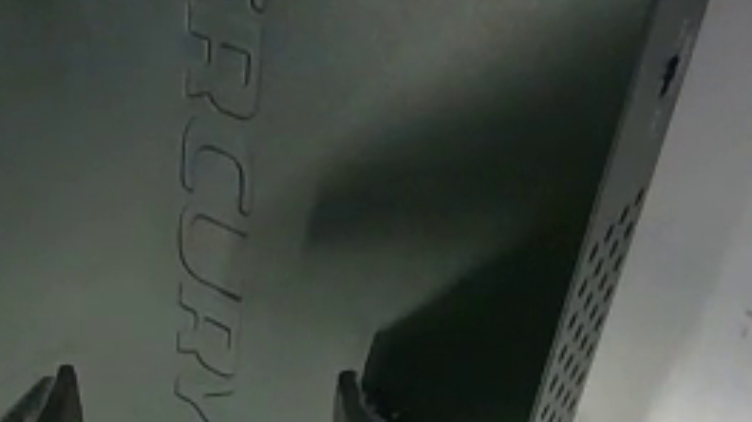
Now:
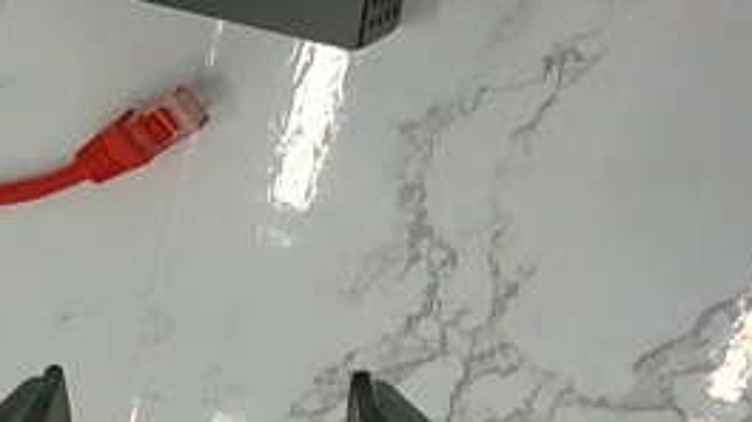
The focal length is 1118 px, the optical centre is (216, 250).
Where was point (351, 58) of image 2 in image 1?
out of view
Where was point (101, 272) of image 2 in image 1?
out of view
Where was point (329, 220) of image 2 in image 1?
out of view
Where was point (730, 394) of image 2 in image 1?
out of view
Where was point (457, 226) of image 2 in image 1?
out of view
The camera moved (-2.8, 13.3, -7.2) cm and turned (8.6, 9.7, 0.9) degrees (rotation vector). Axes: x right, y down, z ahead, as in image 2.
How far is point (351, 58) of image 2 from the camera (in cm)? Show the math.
Same point in image 1: out of view, so can't triangulate
Depth ≈ 26.5 cm
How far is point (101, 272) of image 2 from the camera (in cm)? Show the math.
Same point in image 1: out of view, so can't triangulate
Depth ≈ 32.5 cm
